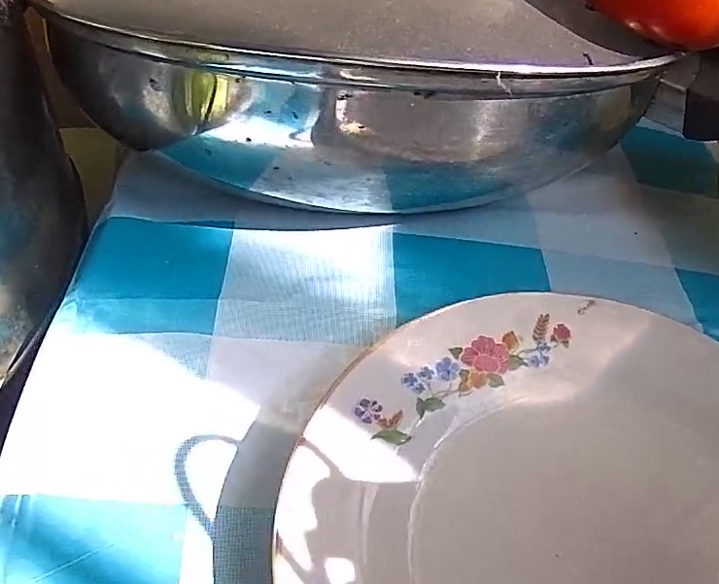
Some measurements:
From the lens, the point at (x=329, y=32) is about 18.9 cm away.
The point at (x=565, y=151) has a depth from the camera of 23.6 cm.
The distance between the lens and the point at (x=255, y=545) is 17.1 cm.
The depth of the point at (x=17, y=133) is 24.0 cm.
